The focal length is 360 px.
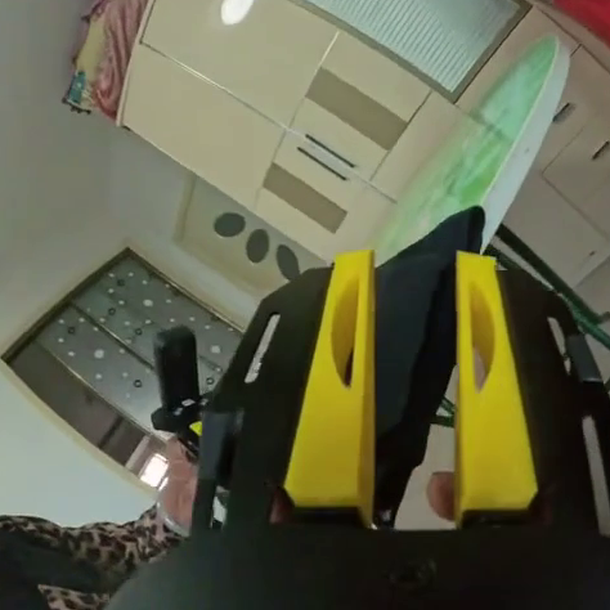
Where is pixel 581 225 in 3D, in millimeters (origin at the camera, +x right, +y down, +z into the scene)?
(1175, -362, 1222)

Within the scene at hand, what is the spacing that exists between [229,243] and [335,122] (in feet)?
6.241

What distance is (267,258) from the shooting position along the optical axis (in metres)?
3.145

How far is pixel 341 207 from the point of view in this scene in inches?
68.28

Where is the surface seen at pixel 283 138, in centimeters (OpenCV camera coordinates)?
(-13.5, -77.5, 163.1)

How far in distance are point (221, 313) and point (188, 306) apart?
0.319m

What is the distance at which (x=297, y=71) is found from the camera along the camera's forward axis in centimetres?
140.3

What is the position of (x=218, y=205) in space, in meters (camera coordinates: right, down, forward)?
(-0.750, -0.809, 2.983)

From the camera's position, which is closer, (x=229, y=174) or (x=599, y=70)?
(x=599, y=70)

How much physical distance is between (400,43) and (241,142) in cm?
90.0

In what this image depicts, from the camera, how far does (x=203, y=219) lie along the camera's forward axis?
10.304 ft

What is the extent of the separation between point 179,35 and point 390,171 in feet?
4.181

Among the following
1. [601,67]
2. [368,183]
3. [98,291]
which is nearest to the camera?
[601,67]

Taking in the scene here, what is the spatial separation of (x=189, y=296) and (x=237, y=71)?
230.0cm

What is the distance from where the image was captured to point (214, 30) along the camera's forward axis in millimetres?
1420

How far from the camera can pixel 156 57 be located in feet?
5.290

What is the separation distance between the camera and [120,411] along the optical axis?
2.668 metres

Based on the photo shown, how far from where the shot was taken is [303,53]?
1344mm

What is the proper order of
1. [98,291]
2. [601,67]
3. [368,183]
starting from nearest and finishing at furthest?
[601,67] → [368,183] → [98,291]

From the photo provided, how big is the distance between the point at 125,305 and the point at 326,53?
8.833ft

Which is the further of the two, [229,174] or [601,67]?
[229,174]

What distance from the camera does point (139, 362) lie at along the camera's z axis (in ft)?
9.668
